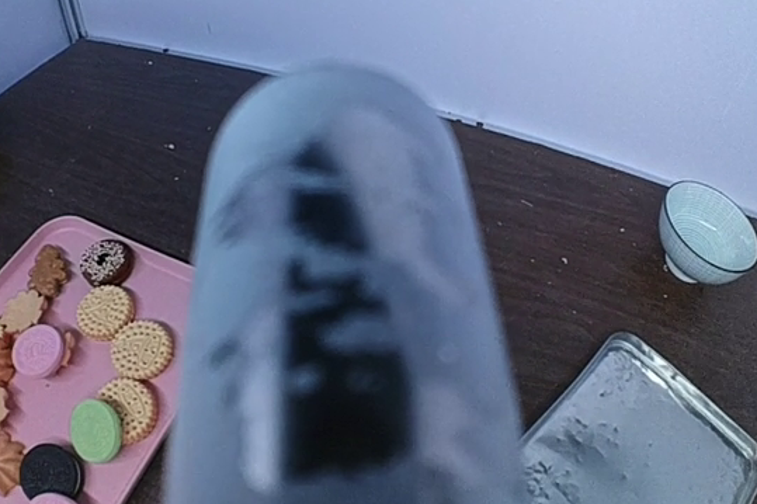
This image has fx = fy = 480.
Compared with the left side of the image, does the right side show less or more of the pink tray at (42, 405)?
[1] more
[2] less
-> 2
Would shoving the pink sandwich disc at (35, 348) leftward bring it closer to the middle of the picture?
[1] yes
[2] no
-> 2
